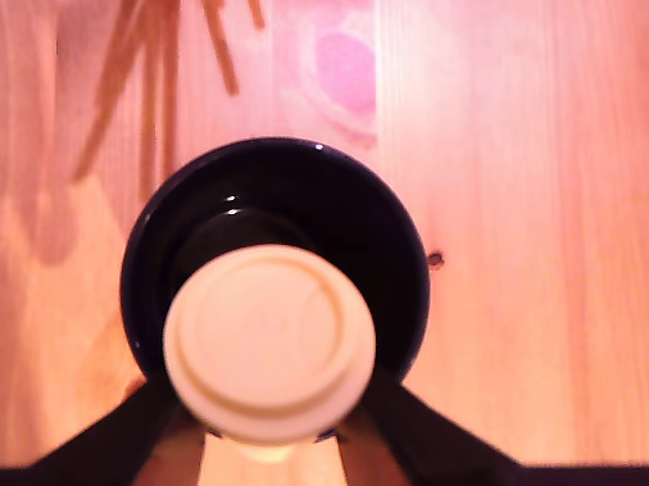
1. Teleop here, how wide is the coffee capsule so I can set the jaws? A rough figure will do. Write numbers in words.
Four centimetres
